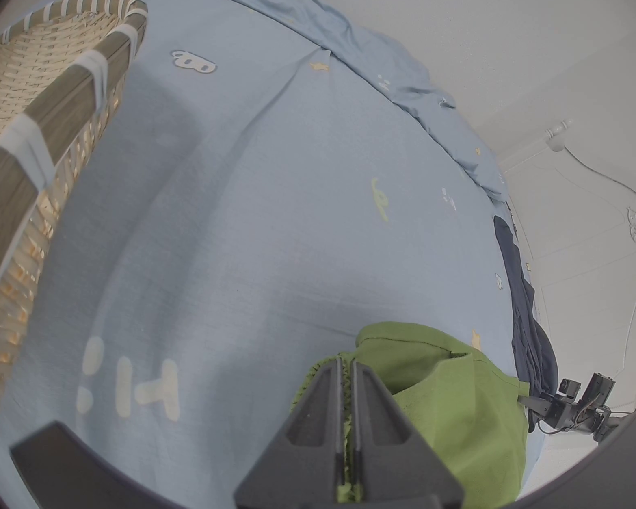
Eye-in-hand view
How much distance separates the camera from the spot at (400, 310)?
Approx. 164 millimetres
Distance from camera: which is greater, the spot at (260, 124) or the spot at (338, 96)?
The spot at (338, 96)
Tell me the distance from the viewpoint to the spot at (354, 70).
Approx. 328 millimetres
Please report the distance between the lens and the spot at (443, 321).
Approx. 192 millimetres
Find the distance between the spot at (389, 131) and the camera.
Approx. 288 millimetres
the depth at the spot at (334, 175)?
Approx. 179 millimetres
